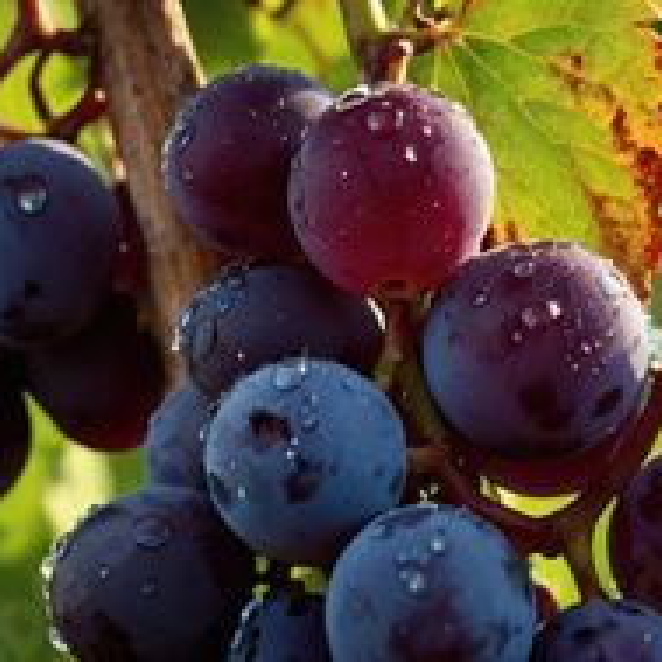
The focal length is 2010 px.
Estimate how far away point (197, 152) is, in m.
0.193
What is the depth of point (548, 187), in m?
0.203
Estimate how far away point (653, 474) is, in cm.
18.3
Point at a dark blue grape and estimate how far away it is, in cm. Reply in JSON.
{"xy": [537, 352], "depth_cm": 17.8}
